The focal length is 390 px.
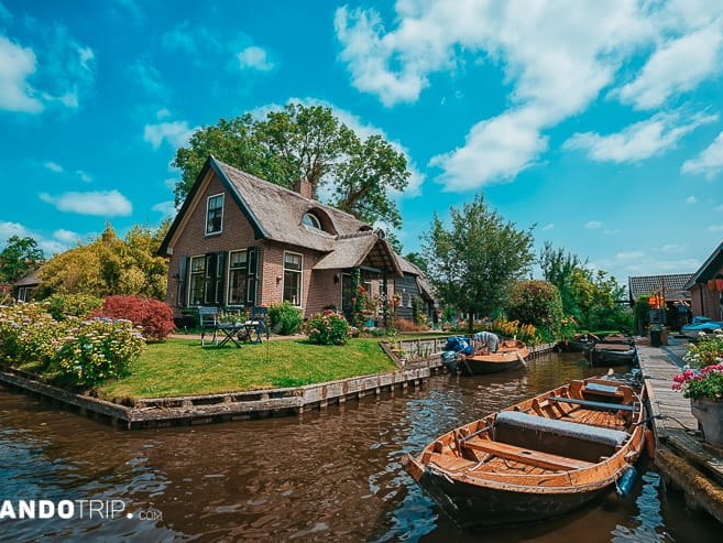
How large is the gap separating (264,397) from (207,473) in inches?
119

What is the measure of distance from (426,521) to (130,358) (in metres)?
7.79

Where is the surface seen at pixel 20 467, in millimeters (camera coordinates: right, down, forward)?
(-4890, 2805, 5648)

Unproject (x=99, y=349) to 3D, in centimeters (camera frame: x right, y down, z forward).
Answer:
(-579, 172, 871)

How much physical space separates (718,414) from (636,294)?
38375 mm

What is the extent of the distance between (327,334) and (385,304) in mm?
5397

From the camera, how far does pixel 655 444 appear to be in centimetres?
569

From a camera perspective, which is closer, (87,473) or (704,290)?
(87,473)

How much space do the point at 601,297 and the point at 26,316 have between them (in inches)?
1593

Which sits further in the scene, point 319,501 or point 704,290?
point 704,290

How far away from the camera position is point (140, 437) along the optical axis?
7081 millimetres

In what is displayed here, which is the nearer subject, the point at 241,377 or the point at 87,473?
the point at 87,473

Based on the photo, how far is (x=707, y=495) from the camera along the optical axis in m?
4.09

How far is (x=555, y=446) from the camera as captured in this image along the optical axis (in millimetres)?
5653

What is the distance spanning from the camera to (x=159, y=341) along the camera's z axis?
12.5 meters

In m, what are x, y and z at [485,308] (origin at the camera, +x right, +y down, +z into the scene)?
(6.78, 2.03, 21.46)

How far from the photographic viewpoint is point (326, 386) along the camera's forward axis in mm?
9666

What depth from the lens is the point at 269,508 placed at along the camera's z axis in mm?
4667

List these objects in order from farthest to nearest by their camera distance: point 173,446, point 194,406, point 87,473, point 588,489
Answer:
point 194,406, point 173,446, point 87,473, point 588,489

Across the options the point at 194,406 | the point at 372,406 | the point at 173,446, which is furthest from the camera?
the point at 372,406

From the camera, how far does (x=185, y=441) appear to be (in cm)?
693

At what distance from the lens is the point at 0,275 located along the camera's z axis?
41.8m

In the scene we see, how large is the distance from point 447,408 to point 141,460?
22.1 feet
